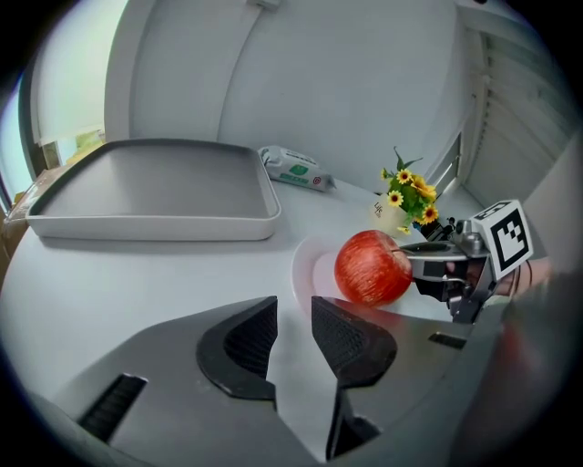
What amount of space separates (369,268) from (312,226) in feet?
0.419

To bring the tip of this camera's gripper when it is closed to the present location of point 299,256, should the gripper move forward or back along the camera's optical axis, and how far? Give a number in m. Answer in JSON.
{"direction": "forward", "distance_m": 0.050}

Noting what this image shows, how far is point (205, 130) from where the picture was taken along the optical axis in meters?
0.323

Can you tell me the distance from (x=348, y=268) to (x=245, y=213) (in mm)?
136

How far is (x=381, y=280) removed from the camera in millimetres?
100

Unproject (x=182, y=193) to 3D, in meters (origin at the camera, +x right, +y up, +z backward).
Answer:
(-0.150, 0.051, -0.152)

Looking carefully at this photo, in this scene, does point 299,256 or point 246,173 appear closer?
point 299,256

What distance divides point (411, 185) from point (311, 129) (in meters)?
0.407

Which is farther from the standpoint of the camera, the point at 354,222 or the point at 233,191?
the point at 354,222

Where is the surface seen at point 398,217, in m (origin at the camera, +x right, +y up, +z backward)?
(0.257, 0.035, -0.289)

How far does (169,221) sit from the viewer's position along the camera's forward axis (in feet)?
0.318

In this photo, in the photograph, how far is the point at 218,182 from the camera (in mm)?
193

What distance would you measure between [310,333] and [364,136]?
2.575 feet

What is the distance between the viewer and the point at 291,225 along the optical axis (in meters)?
0.203

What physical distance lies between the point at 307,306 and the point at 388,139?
3.057ft

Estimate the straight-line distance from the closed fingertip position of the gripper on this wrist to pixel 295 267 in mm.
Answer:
41

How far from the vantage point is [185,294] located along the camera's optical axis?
90mm

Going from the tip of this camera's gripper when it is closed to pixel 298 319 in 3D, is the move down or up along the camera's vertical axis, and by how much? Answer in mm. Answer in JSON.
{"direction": "down", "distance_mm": 27}

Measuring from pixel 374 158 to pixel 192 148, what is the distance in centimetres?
86.2

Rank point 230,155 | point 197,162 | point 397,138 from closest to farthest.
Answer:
point 197,162
point 230,155
point 397,138

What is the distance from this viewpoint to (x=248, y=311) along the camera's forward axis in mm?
73

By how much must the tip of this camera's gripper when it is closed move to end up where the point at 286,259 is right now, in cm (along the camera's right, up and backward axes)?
(-1.6, 2.1, -4.7)

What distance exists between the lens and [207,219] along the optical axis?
0.370ft

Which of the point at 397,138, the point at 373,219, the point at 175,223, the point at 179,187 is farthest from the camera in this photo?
the point at 397,138

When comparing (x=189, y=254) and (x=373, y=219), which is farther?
(x=373, y=219)

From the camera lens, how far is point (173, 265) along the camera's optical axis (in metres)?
0.100

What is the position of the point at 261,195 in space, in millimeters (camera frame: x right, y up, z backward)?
(-49, 56, -205)
